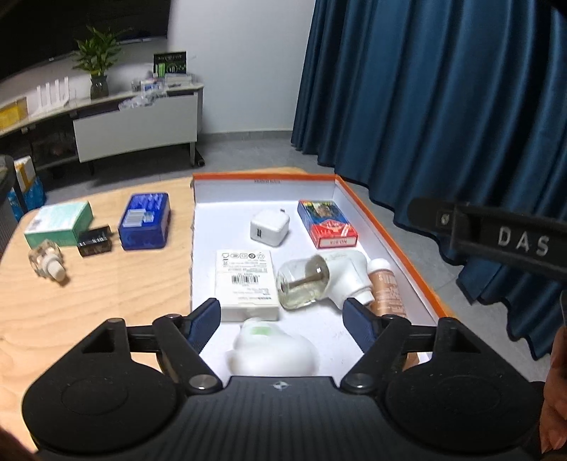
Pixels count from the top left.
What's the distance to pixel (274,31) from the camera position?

around 126.3 centimetres

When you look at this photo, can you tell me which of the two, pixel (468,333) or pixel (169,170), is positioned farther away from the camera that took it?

pixel (169,170)

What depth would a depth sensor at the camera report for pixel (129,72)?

around 109.7 centimetres

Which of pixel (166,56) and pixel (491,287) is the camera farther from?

pixel (166,56)

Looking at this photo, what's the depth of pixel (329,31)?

around 114.7 centimetres

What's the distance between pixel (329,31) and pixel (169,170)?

around 121.2 centimetres

